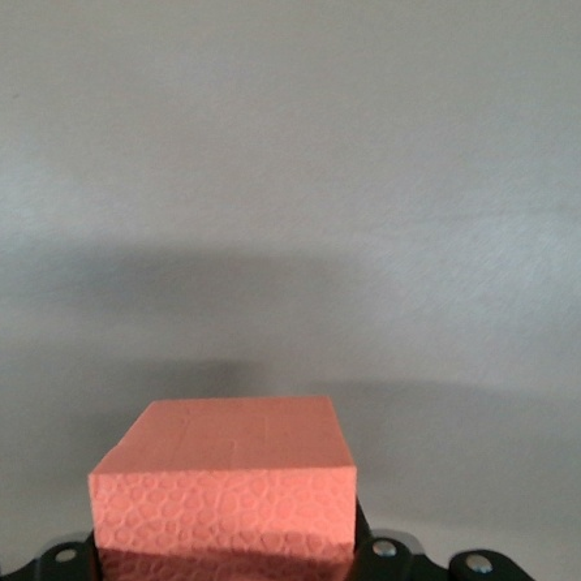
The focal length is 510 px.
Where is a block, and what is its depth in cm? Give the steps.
Pixel: (224, 498)
Edge pixels: (93, 511), (354, 511)
Size in pixels = 354 - 93 = 261 px
True size ~ 6.0 cm
Depth = focal length * true size / size in pixels = 510 * 6.0 / 261 = 11.7 cm
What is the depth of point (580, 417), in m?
0.234
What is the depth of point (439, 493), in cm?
24.3
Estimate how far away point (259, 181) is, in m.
0.240
